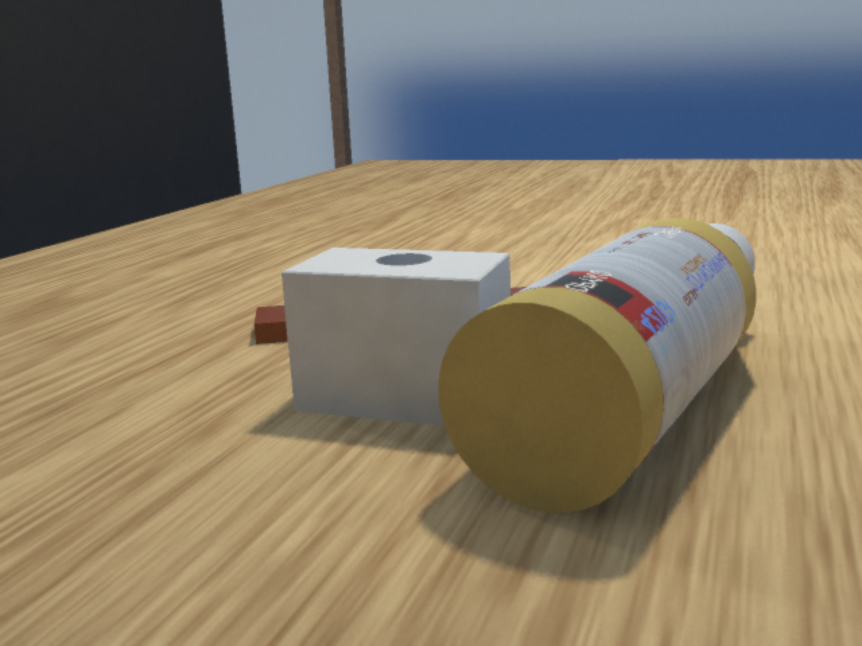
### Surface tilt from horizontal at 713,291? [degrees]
59

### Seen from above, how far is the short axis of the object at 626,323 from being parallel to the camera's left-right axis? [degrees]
32

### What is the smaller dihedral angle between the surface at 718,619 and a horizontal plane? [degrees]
0

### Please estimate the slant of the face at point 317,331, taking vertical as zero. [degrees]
0

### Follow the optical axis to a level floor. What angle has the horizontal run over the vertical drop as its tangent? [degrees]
73

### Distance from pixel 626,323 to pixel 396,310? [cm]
8

